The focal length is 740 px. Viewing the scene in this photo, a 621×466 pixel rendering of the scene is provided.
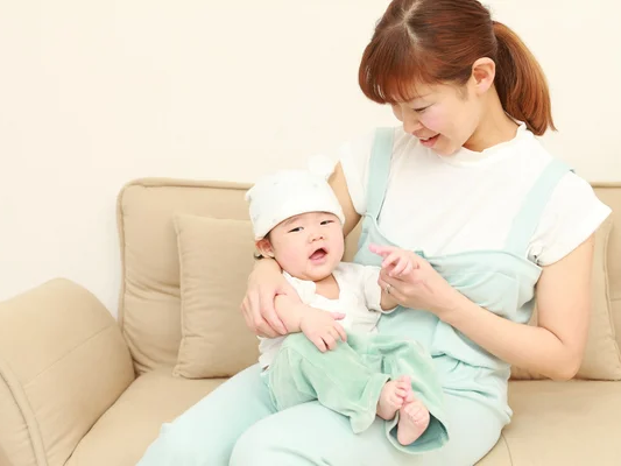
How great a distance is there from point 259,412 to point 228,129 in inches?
39.1

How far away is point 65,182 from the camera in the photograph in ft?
7.13

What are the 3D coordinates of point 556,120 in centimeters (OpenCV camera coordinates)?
(71, -33, 217)

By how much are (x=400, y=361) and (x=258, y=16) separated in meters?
1.23

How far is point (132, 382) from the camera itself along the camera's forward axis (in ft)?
6.45

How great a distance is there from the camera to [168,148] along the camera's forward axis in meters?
2.17

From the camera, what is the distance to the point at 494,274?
1.43 metres

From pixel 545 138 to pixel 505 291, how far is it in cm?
89

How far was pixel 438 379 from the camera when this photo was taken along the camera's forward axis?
1.28m

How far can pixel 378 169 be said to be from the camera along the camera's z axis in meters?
1.64

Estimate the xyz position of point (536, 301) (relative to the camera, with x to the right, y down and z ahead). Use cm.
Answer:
(46, 14, 151)

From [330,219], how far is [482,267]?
31 centimetres

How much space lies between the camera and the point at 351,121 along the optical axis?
2.17 meters

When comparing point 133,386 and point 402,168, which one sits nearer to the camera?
point 402,168

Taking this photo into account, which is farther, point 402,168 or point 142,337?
point 142,337

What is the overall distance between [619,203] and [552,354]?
726 mm

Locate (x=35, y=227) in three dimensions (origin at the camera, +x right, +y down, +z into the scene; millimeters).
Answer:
(-815, -16, 2191)

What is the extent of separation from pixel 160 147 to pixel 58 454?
37.8 inches

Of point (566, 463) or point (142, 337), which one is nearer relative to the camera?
point (566, 463)

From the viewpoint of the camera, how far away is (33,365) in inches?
61.0

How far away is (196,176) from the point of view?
7.16 ft
